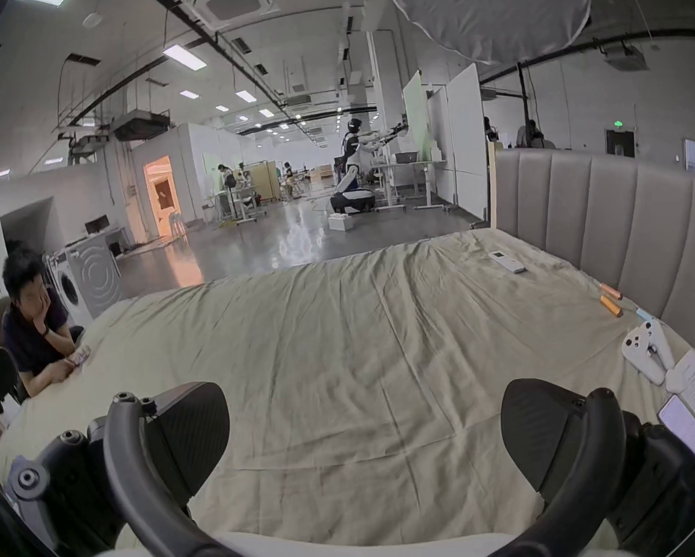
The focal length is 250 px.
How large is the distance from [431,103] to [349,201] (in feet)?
6.838

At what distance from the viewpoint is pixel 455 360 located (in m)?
0.414

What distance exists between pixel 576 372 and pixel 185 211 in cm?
756.0

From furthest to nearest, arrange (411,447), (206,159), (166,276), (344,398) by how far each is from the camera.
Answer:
1. (206,159)
2. (166,276)
3. (344,398)
4. (411,447)

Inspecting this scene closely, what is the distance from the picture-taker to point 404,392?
1.252 ft

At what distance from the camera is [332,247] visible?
270.6 centimetres

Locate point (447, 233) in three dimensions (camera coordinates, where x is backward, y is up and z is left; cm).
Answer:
(-250.3, 46.6, -105.8)

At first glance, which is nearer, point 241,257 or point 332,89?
point 241,257

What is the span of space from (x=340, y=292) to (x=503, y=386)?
0.491m

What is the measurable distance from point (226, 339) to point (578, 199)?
103.7 centimetres

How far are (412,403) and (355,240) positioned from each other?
2476 millimetres

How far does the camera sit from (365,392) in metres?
0.397

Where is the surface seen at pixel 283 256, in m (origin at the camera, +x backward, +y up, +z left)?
(-2.782, 0.240, 0.728)

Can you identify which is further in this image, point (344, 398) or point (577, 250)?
point (577, 250)

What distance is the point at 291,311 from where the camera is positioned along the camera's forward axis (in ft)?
2.210

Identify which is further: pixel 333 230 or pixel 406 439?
pixel 333 230

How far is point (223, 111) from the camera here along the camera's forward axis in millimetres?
5746

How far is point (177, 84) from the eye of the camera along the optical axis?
4288 millimetres

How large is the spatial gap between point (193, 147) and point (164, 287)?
4723 mm

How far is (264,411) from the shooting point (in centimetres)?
38.3

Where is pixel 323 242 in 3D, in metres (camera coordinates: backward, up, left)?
(-2.933, 0.420, 0.290)

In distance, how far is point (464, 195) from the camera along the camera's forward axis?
2.843 metres

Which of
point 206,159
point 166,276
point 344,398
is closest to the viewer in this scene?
point 344,398
